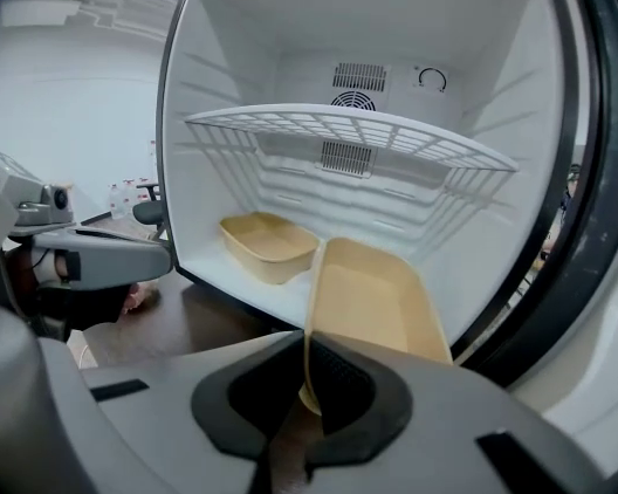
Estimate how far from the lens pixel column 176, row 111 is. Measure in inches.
Around 6.2 inches
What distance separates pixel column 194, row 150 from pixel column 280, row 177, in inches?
Around 7.0 inches
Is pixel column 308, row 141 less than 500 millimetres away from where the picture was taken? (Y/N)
Y
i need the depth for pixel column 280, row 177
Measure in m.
Around 0.354 metres
